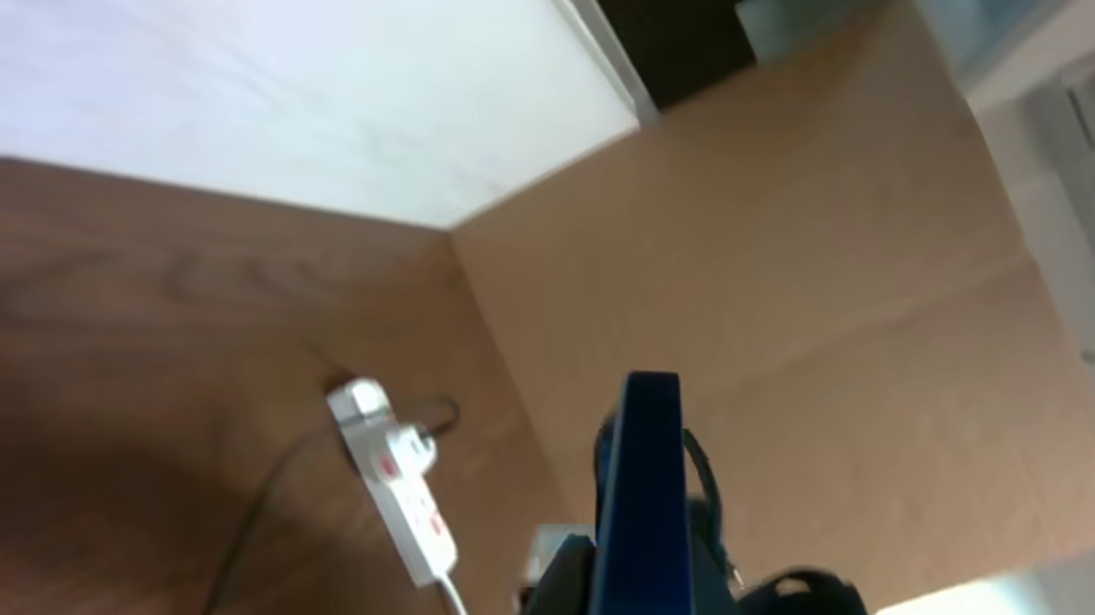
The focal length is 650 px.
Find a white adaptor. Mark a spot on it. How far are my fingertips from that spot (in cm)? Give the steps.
Where the fingertips would meet: pixel (633, 570), depth ~ 9.5 cm
White adaptor: pixel (389, 447), depth ~ 58.6 cm
Forward = object depth - fingertip depth = 58.6 - 9.5 = 49.1 cm
Right of the fingertips ~ -22.7 cm
Down from the fingertips ~ 6.2 cm
Straight-line distance = sqrt(forward**2 + right**2 + down**2) = sqrt(49.1**2 + (-22.7)**2 + 6.2**2) = 54.4 cm
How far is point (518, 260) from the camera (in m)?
1.013
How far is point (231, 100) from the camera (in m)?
0.470
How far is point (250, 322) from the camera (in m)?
0.564
